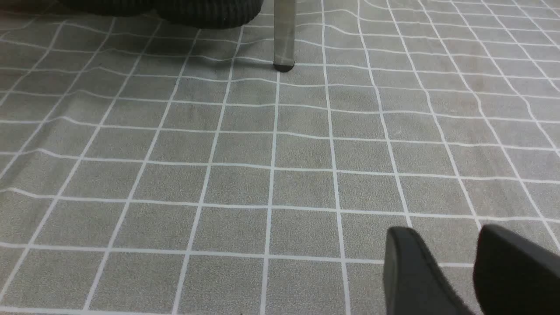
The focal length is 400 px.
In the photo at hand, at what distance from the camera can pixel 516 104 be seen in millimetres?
776

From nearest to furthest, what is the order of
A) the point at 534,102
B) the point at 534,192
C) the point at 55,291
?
the point at 55,291, the point at 534,192, the point at 534,102

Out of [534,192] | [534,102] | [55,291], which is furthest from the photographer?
[534,102]

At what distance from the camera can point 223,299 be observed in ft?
1.478

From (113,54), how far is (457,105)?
27.45 inches

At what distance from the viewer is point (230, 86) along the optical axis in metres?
0.769

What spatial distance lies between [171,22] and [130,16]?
10.6cm

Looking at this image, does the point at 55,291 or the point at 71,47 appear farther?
the point at 71,47

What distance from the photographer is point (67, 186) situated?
561mm

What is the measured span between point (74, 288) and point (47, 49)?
1.945 ft

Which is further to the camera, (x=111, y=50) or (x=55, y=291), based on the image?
(x=111, y=50)

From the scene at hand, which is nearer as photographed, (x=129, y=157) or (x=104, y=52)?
(x=129, y=157)

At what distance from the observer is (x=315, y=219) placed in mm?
540

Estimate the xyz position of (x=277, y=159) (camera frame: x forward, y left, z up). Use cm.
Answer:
(62.6, 0.5, 0.2)

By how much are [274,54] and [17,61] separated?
51.3cm

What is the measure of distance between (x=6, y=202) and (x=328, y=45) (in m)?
0.690

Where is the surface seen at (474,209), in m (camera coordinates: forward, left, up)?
(0.570, -0.278, -0.070)

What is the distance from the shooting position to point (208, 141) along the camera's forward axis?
647mm

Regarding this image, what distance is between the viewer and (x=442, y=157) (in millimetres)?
648

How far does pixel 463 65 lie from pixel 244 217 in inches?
25.02

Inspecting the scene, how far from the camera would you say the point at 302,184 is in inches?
23.13

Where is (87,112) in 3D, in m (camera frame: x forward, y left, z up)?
(0.687, 0.334, 0.083)

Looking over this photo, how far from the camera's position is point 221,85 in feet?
2.524
